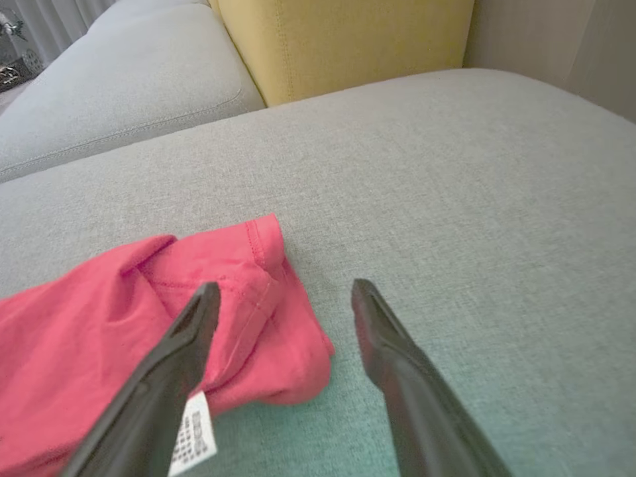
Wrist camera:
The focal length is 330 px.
Pixel x=459, y=177 has a depth from the camera of 24.4 cm.
When pixel x=534, y=203 and pixel x=458, y=142 are compared by camera distance, the farther is pixel x=458, y=142.
The range from the camera to pixel x=290, y=249 is 20.2 cm.
In this image, the depth of pixel x=546, y=345 is roughly 15.5 cm.
The depth of pixel x=234, y=71 is 61.5 cm.
In this image, the depth of pixel x=100, y=182 is roughly 28.6 cm.
The distance of pixel x=546, y=345 from pixel x=290, y=249 is about 13.6 cm.
